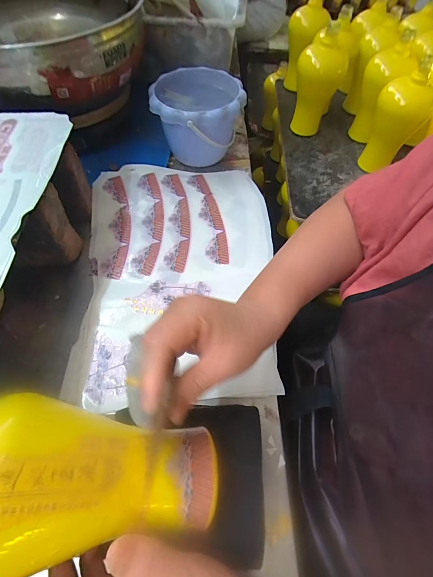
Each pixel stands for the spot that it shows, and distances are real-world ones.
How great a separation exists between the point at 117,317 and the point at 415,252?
32.9 centimetres

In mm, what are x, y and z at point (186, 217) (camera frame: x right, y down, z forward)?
(-49, -117, 492)

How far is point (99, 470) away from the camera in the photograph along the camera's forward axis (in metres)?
0.187

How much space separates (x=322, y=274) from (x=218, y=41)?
0.586 m

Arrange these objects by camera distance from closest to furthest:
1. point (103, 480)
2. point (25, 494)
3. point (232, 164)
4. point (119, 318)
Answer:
point (25, 494)
point (103, 480)
point (119, 318)
point (232, 164)

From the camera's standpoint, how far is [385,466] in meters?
0.201

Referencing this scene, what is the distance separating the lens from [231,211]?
1.658 feet

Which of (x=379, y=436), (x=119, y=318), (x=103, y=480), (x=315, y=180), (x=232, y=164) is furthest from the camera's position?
(x=315, y=180)

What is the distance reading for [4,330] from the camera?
14.66 inches

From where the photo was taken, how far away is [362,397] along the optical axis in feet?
0.749

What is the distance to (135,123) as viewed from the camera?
0.598m

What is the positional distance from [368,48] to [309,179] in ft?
1.389

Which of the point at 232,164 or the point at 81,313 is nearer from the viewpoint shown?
the point at 81,313

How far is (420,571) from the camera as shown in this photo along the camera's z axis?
18.0 cm

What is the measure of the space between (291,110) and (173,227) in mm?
675

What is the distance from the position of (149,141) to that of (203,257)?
303 millimetres

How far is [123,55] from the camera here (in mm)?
440

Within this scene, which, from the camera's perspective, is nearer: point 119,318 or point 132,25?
point 119,318

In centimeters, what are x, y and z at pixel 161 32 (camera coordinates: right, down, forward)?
(-11.0, -51.5, 60.3)

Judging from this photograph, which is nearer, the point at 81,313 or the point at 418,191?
the point at 418,191

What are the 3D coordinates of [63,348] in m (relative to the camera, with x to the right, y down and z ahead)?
(-0.192, 0.075, 0.376)

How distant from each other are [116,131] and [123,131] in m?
0.021

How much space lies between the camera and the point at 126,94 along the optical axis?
55.3 centimetres
